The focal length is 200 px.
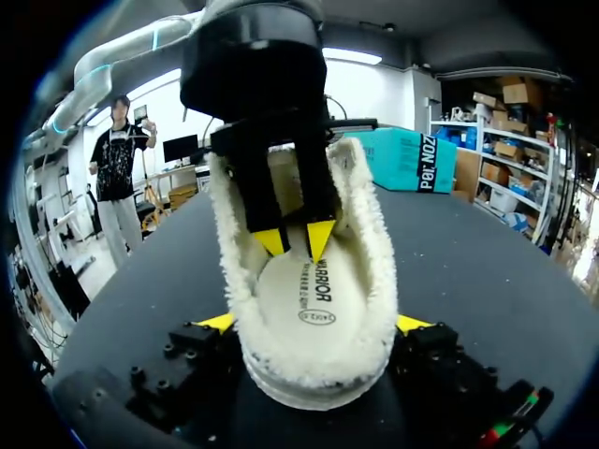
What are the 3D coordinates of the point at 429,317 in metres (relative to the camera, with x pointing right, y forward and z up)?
(0.081, 0.112, -0.054)

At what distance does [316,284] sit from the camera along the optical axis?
0.373ft

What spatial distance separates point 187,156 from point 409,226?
3.15m

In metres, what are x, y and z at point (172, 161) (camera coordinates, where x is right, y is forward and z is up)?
(-2.127, 2.259, 1.193)

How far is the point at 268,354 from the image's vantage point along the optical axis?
56 mm

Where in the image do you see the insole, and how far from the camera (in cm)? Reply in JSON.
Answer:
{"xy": [309, 295], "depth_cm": 10.6}

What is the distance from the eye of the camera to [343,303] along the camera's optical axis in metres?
0.10

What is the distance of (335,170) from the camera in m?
0.13

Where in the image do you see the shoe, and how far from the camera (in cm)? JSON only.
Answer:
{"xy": [365, 243], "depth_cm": 9.5}

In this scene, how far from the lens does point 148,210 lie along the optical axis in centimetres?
164.5

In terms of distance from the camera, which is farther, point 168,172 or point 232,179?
point 168,172

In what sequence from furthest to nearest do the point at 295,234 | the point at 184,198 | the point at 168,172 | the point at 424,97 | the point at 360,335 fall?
1. the point at 424,97
2. the point at 184,198
3. the point at 168,172
4. the point at 295,234
5. the point at 360,335

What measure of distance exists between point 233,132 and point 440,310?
187mm

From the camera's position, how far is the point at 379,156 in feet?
1.42

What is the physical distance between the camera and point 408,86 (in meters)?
2.70

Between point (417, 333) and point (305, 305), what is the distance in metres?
0.06

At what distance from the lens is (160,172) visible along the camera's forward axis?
7.163ft

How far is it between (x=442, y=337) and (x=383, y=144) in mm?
447

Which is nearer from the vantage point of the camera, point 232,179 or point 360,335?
point 360,335
